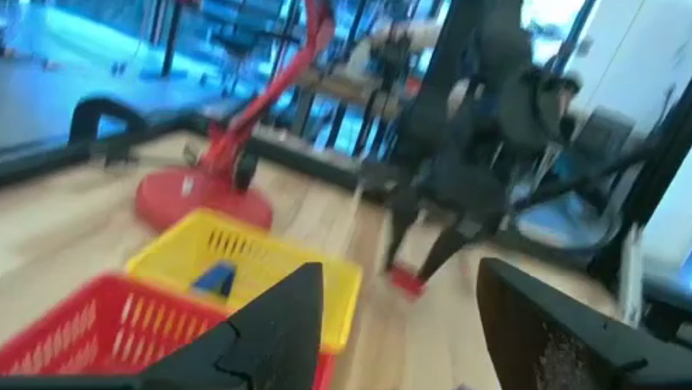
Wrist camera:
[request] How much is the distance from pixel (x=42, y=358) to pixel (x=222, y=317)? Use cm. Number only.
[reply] 9.5
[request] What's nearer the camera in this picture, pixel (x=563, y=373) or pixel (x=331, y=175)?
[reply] pixel (x=563, y=373)
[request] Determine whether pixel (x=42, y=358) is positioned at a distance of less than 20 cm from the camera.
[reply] No
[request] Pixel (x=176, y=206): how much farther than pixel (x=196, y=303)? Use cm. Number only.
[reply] 18.7
